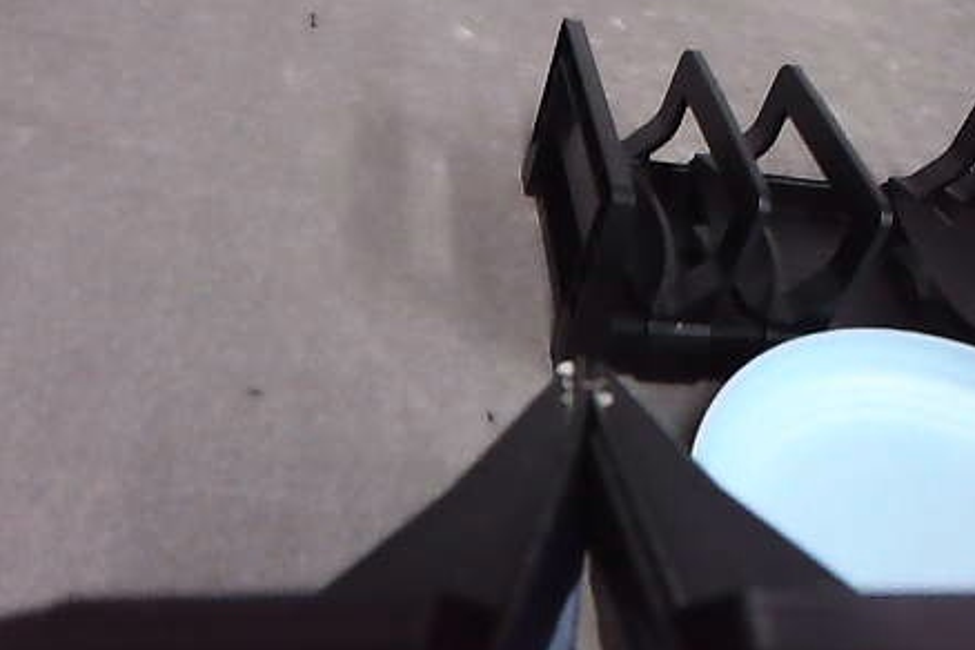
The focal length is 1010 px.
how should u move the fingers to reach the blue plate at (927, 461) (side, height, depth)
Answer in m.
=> right by 0.121; down by 0.143; forward by 0.188
